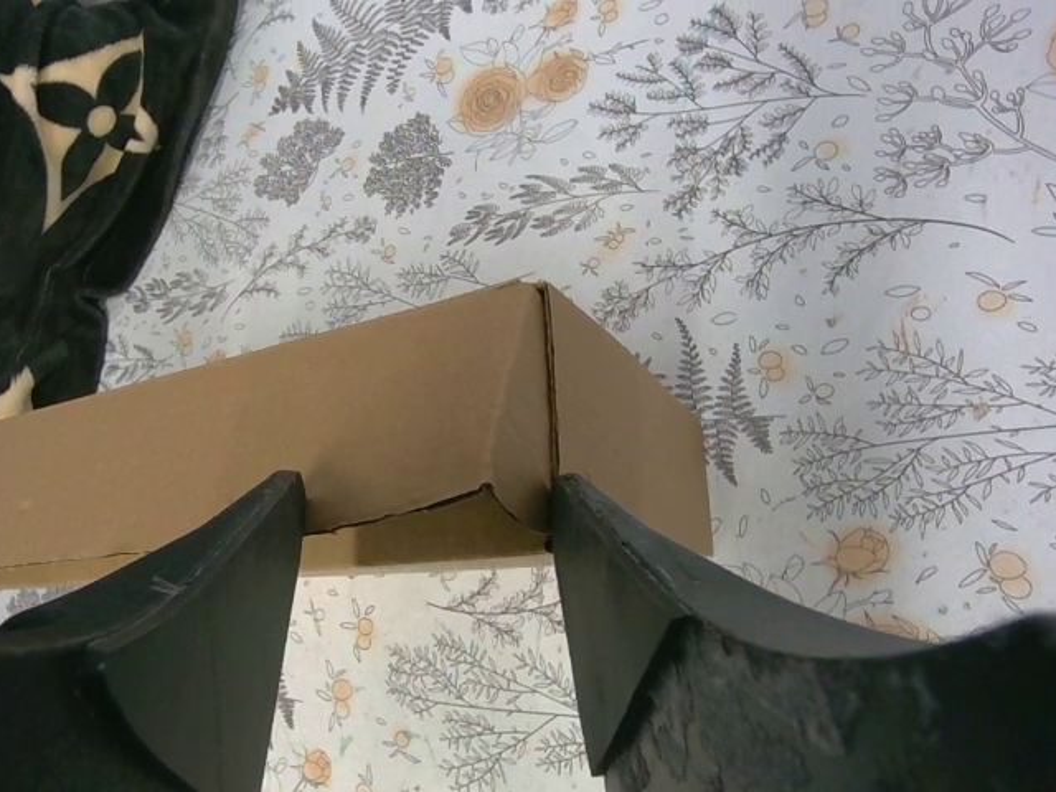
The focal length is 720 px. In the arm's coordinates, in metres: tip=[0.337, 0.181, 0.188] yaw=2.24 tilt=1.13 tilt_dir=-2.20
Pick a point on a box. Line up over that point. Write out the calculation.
Box: pixel (431, 408)
Spot straight below the gripper: (427, 491)
Error right in the image ≈ 0.001 m
Error up in the image ≈ 0.018 m
Image right, in the arm's axes = (cos(yaw), sin(yaw)) = (cos(2.24), sin(2.24)) = (-0.620, 0.784)
Image up, in the arm's axes = (-sin(yaw), cos(yaw)) = (-0.784, -0.620)
Move = error right × image right + error up × image up = 0.001 × (-0.620, 0.784) + 0.018 × (-0.784, -0.620) = (-0.015, -0.010) m
Target = tip + move = (0.337, 0.181) + (-0.015, -0.010) = (0.322, 0.171) m
Distance to move = √((-0.015)² + (-0.010)²) = 0.018 m
Lined up already (within 0.02 m)? 0.018 < 0.02, so yes
